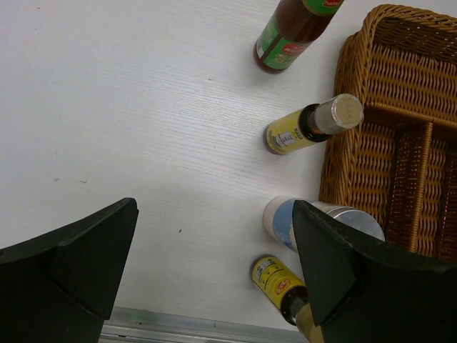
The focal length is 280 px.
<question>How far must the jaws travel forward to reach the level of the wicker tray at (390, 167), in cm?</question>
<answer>17.0cm.</answer>
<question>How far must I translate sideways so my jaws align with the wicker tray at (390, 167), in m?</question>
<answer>Right: 0.235m.</answer>
